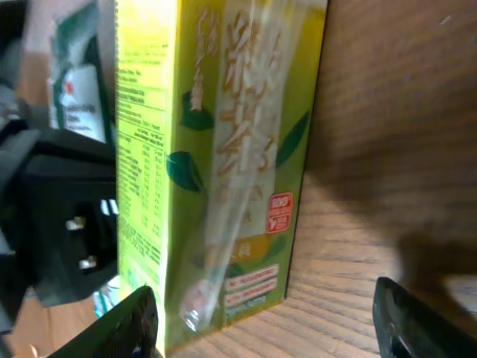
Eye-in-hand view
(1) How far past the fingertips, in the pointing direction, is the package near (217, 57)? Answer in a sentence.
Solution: In the pointing direction, the distance still to close between the jaws and the package near (217, 57) is 0.8 inches.
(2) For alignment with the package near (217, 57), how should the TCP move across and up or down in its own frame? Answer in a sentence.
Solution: To center the package near (217, 57) on the tool axis, the gripper moves 0.4 inches to the left and 2.6 inches up.
